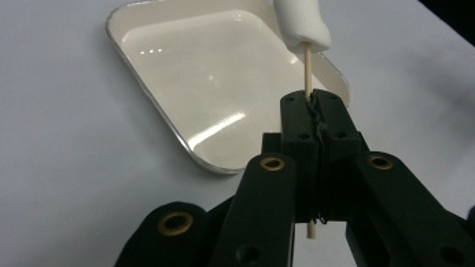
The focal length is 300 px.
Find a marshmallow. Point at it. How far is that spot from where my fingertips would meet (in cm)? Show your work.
Where the fingertips would meet: pixel (305, 126), depth ≈ 11.4 cm
Marshmallow: pixel (302, 26), depth ≈ 11.4 cm
Ahead = object depth - fingertip depth = 11.4 - 11.4 = 0.0 cm
Right of the fingertips ≈ -0.1 cm
Down from the fingertips ≈ -3.8 cm
Straight-line distance = sqrt(ahead^2 + right^2 + down^2) = sqrt(0.0^2 + (-0.1)^2 + (-3.8)^2) = 3.8 cm
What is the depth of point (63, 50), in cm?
19.5
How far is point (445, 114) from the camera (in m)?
0.32
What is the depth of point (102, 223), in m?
0.14
